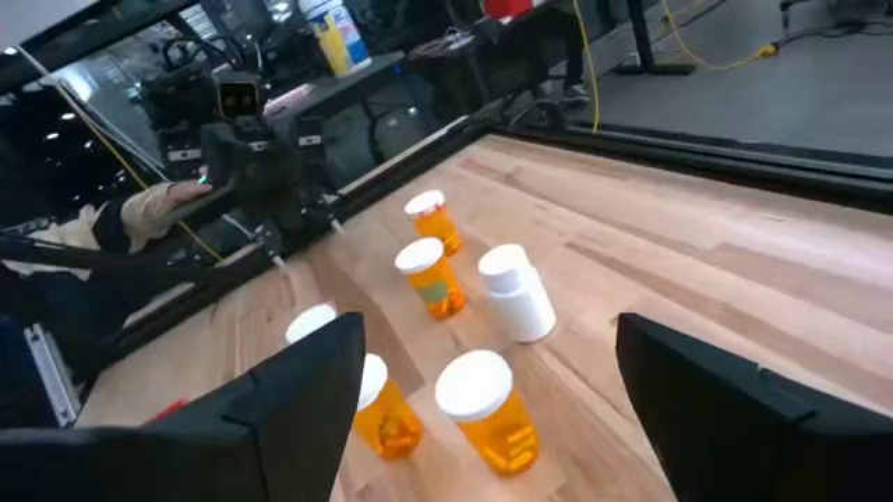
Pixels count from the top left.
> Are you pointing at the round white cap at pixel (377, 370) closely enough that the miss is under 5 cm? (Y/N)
N.
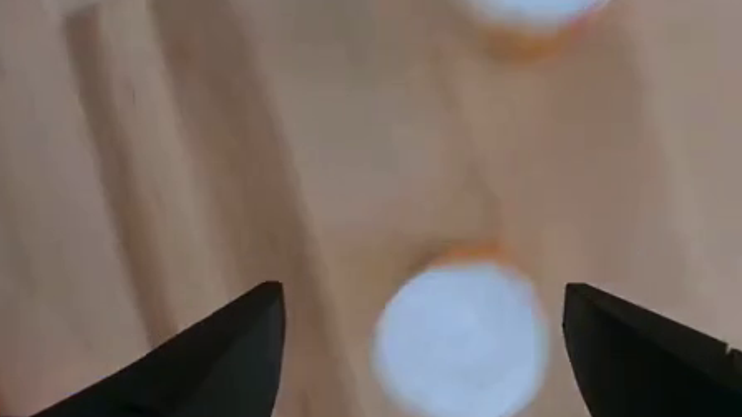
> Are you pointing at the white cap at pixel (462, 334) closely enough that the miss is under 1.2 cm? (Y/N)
N.
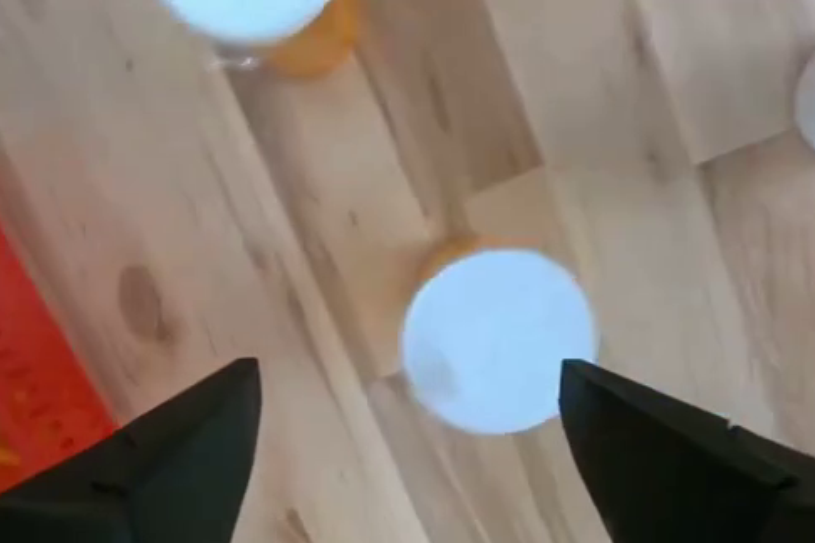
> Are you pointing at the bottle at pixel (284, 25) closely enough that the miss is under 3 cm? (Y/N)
N.
